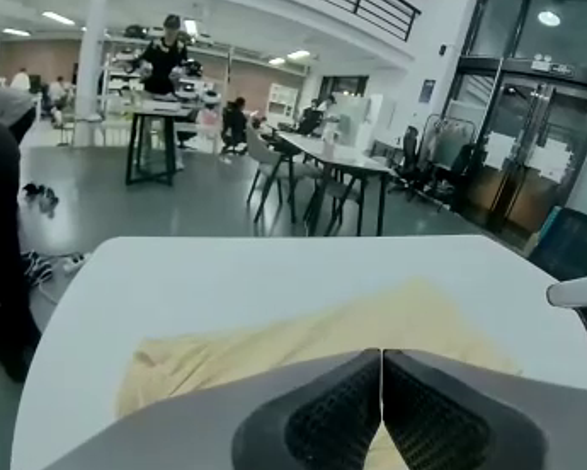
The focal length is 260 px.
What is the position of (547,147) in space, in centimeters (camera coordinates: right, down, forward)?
(333.6, -122.7, 225.1)

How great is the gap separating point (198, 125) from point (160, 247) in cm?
475.5

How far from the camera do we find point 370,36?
3.861 m

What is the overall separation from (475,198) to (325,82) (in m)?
4.623

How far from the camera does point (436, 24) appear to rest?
11.497 feet

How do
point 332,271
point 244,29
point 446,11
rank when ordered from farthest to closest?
point 244,29
point 446,11
point 332,271

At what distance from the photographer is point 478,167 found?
10.926 ft

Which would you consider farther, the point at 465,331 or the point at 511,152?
the point at 511,152

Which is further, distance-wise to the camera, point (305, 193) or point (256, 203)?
point (305, 193)

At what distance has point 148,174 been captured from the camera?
9.205 feet

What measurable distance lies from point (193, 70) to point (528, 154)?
17.106 ft

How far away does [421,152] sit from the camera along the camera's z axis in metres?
4.066

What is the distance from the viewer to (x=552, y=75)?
1.962 metres

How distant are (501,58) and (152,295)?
4960mm

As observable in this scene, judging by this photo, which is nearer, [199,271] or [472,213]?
[199,271]

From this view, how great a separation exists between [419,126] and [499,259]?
440.3 centimetres

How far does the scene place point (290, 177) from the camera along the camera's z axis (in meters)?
2.199

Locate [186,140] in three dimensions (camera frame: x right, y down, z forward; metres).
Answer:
(-2.103, -1.740, 4.885)

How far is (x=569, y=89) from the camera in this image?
5.932 feet

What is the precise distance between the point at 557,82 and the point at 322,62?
5.030 meters

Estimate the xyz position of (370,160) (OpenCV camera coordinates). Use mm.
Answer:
(614, -624, 2028)

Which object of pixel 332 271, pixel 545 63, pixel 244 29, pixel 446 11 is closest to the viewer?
pixel 332 271

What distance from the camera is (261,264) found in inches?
19.64
